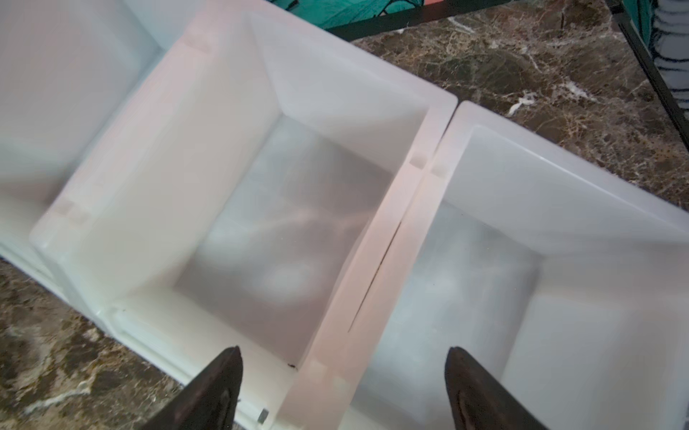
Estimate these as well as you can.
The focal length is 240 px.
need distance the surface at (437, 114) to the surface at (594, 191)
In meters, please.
0.079 m
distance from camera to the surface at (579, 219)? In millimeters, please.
Roughly 128 mm from the viewpoint.
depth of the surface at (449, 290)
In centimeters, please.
16.9 cm.
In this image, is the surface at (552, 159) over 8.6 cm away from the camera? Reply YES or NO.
YES
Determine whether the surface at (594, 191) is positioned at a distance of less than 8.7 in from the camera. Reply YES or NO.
YES
